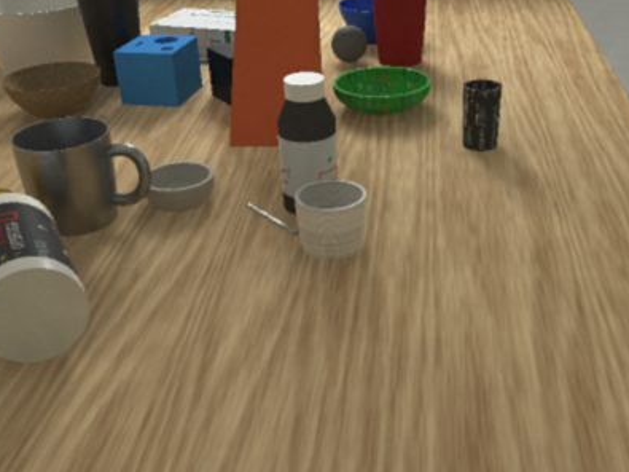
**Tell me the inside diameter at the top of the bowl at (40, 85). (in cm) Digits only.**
10

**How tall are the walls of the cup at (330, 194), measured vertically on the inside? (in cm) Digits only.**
4

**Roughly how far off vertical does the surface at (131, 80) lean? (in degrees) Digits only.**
0

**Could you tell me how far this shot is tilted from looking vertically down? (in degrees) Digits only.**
62

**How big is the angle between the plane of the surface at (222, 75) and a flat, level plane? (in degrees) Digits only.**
90

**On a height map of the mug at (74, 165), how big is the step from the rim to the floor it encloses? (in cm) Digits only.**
7

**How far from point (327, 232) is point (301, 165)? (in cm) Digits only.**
8

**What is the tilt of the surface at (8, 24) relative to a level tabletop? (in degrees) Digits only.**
85

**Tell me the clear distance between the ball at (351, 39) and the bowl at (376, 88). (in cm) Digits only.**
9

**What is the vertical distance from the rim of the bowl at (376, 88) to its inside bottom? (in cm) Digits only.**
2

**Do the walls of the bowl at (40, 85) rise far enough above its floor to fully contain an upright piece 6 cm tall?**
No.

